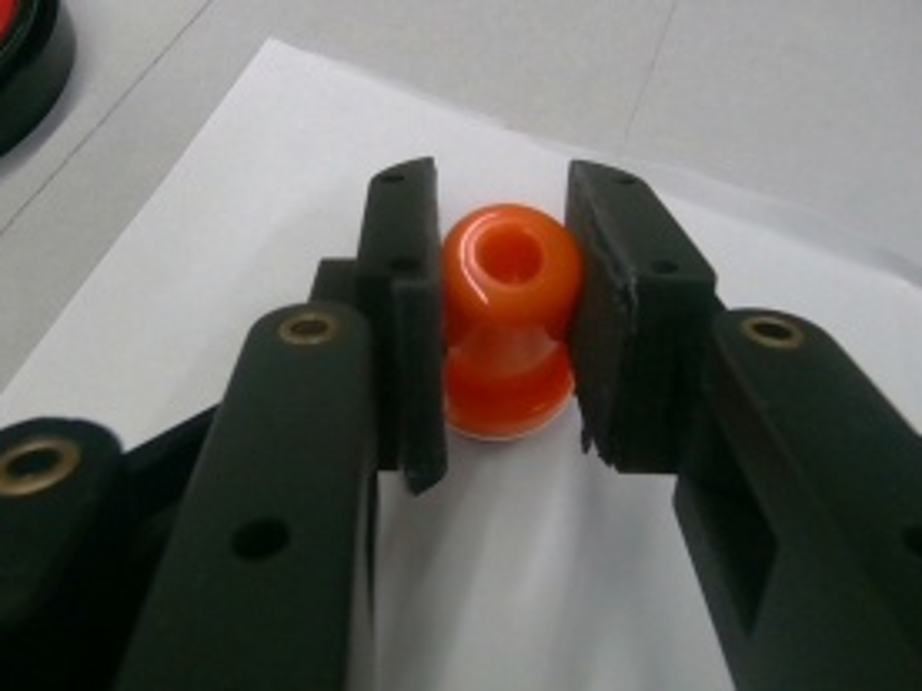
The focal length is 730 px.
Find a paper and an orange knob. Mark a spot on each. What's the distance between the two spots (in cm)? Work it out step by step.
Paper: at (536, 585), depth ≈ 10.3 cm
Orange knob: at (512, 272), depth ≈ 10.0 cm
Offset across the image ≈ 4.5 cm
Depth offset = 10.3 - 10.0 = 0.3 cm
Straight-line distance = √(offset across the image² + depth offset²) = √(4.5² + 0.3²) = 4.5 cm
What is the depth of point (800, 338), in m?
0.07
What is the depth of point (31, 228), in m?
0.12
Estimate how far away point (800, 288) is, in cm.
13.3
